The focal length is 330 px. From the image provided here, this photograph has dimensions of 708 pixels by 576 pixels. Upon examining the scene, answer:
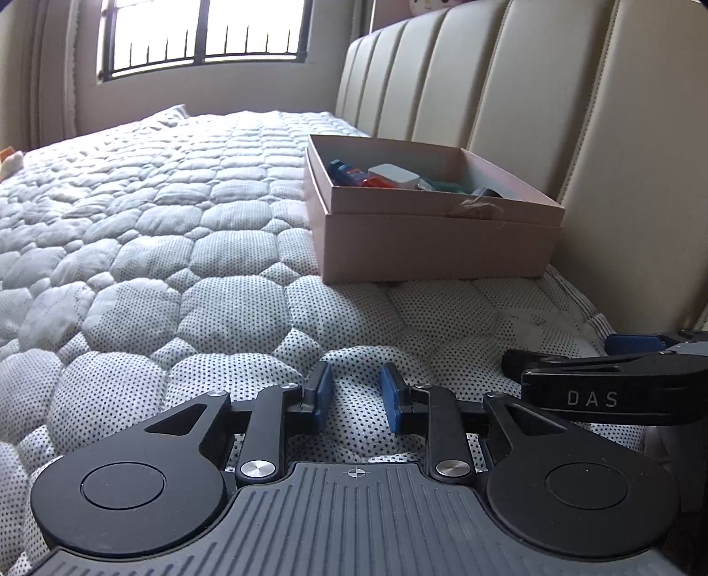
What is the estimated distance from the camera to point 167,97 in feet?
5.188

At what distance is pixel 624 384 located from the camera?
8.6 cm

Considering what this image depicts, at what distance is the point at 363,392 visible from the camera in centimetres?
15.2

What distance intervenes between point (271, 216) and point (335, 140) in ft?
0.405

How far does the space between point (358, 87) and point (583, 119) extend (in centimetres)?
83.1

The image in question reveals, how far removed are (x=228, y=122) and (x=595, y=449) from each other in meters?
1.058

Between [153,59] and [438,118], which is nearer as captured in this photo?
[438,118]

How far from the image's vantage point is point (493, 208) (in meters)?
0.217

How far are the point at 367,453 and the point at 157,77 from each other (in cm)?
233.1

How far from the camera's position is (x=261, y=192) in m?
0.355

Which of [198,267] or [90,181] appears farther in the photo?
[90,181]

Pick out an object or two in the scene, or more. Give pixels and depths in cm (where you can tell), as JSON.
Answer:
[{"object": "padded beige headboard", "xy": [552, 110], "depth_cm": 26.8}, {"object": "pink cardboard box", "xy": [434, 241], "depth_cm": 22.5}, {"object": "quilted mattress", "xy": [176, 231], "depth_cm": 27.2}, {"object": "window", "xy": [199, 31]}, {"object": "white block", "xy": [393, 175], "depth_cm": 30.4}]

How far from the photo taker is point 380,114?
724 mm

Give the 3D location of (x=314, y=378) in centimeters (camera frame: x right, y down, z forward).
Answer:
(-1.5, 3.3, 12.3)

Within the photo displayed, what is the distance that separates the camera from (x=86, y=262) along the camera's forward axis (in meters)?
0.209

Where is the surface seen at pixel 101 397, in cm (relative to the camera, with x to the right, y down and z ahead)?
(-12.5, 5.2, 12.2)

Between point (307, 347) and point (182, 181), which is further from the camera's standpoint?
point (182, 181)

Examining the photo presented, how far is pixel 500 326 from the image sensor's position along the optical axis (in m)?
0.211
